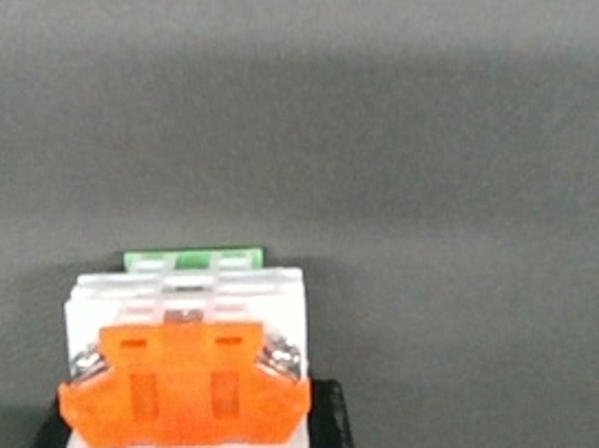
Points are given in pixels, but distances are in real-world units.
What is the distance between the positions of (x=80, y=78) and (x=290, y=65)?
0.035 metres

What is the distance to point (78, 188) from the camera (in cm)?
14.7

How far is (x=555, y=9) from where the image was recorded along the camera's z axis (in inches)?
5.80

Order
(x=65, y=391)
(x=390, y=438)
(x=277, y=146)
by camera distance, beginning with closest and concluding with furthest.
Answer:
(x=65, y=391) < (x=277, y=146) < (x=390, y=438)

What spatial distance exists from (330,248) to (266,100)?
0.030 m

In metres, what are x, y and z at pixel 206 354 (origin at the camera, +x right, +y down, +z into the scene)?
(-0.014, 0.018, 0.125)

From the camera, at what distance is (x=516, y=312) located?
0.544ft

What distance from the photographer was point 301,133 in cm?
14.9

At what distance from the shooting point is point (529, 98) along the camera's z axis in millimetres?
152

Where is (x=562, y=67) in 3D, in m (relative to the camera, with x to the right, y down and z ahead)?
(0.046, -0.028, 0.151)

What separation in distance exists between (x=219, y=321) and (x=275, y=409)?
15mm

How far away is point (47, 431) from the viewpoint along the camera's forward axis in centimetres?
14.1

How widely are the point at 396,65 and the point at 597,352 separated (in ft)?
0.231

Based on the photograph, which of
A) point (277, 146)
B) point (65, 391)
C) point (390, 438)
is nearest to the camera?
point (65, 391)

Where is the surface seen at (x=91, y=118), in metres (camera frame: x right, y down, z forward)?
(-0.035, -0.018, 0.143)

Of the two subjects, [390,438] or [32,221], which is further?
[390,438]

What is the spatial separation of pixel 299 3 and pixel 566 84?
5.0 centimetres

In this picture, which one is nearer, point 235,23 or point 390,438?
point 235,23

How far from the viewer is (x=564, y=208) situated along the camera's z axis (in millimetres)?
160

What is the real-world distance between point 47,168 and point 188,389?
0.047 m

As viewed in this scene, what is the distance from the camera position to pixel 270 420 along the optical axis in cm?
12.8

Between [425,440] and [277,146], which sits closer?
[277,146]

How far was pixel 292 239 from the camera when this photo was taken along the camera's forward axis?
0.509 ft
